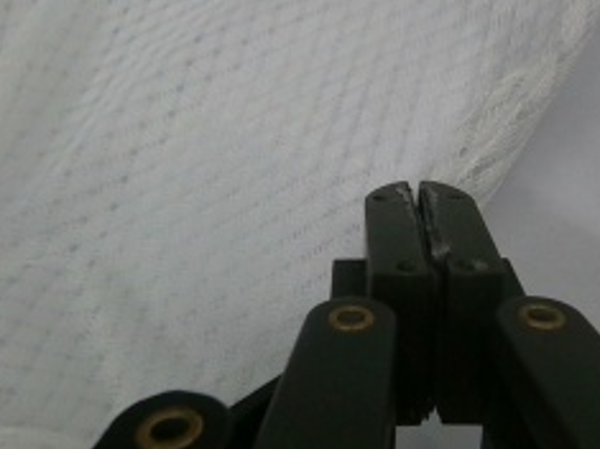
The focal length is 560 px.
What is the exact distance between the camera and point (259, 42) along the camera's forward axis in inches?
6.25

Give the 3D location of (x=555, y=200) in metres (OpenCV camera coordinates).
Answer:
(0.053, -0.005, 0.109)

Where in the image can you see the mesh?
[159,164]

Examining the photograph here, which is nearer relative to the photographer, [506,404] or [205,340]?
[506,404]

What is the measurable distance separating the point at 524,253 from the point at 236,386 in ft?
0.205

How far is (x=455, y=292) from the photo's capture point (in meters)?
0.073

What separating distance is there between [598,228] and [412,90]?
0.177 ft

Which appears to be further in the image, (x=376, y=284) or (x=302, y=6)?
(x=302, y=6)

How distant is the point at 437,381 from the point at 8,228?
132 mm

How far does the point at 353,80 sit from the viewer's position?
0.463 feet

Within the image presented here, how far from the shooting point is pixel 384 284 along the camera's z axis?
7.6cm

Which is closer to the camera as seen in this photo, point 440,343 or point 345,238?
point 440,343

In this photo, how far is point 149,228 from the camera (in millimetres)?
145

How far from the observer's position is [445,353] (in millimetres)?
75

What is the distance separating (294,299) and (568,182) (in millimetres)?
62

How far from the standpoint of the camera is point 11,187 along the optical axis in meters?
0.170

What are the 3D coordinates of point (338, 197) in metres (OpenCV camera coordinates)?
(0.009, -0.006, 0.126)

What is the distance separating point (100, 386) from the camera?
125 millimetres
